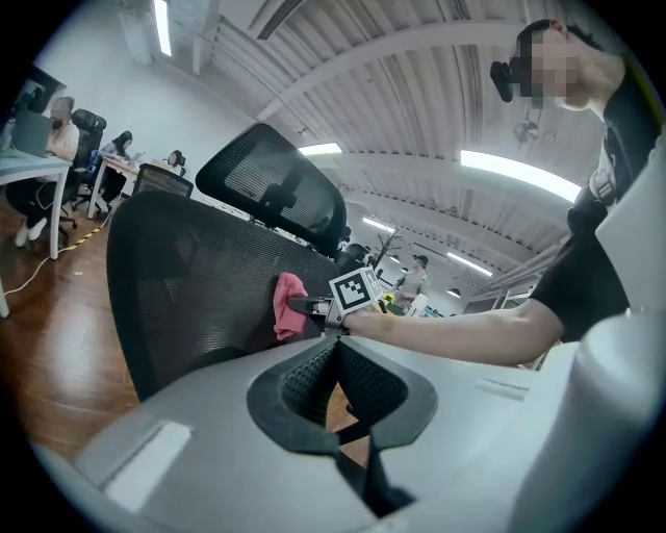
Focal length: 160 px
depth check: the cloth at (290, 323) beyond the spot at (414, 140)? No.
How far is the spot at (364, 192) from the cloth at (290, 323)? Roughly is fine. approx 4420mm
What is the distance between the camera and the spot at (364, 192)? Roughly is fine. Close to 4075mm.
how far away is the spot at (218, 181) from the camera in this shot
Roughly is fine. Looks like 197mm.
